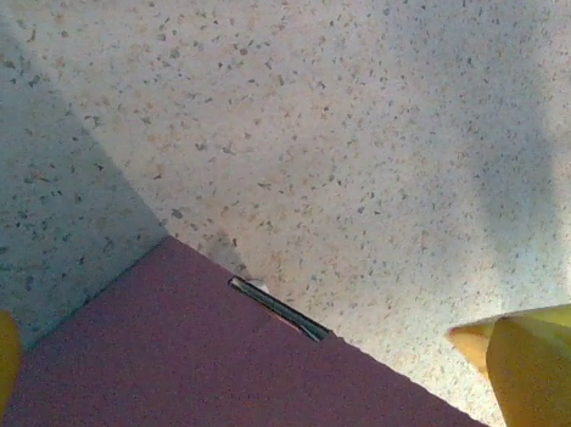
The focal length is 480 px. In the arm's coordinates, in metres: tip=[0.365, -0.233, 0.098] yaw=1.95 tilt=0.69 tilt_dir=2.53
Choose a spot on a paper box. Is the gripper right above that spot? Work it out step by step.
Paper box: pixel (220, 392)
Where the gripper would land: (111, 242)
Offset right in the picture ~ 0.000 m
Offset up in the picture ~ -0.018 m
Picture right, in the arm's axes = (cos(yaw), sin(yaw)) = (cos(1.95), sin(1.95)) = (-0.370, 0.929)
Picture up, in the arm's axes = (-sin(yaw), cos(yaw)) = (-0.929, -0.370)
Move = offset right * picture right + offset up * picture up = 0.000 * (-0.370, 0.929) + (-0.018) * (-0.929, -0.370) = (0.017, 0.007) m
Goal = tip + move = (0.365, -0.233) + (0.017, 0.007) = (0.382, -0.226) m
Distance to move = sqrt(0.017**2 + 0.007**2) = 0.018 m
Lined up (within 0.02 m)? 0.018 < 0.02, so yes
